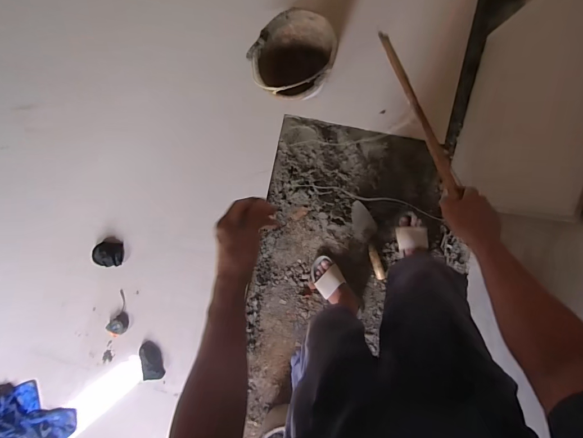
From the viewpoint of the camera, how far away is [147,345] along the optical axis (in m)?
1.357

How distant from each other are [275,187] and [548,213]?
85.9cm

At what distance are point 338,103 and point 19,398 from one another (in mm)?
1813

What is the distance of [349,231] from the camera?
4.025 feet

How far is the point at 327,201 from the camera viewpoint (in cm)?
120.7

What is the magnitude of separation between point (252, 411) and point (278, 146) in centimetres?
104.8

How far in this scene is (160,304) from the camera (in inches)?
57.21

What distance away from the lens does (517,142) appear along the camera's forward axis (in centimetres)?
74.9

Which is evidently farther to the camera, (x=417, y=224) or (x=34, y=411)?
(x=34, y=411)

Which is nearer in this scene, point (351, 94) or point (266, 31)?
point (266, 31)

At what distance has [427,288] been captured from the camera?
65.5 cm

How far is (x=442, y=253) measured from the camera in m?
1.192

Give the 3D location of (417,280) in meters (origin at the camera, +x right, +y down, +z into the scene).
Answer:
(0.266, 0.129, 0.680)

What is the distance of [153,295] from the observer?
1434mm

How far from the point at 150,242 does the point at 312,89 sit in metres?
0.960

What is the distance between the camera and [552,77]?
0.662m

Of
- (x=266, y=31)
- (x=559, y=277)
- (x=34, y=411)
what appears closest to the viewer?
(x=559, y=277)

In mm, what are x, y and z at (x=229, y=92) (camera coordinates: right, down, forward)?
(-344, -712, 1802)

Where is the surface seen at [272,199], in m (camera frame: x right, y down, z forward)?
(-0.071, -0.078, 1.276)

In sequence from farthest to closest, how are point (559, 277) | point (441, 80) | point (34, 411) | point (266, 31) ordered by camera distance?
point (34, 411) > point (441, 80) > point (266, 31) > point (559, 277)

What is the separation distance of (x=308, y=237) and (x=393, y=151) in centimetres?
46.2

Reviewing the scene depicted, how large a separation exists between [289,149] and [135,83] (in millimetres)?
1338
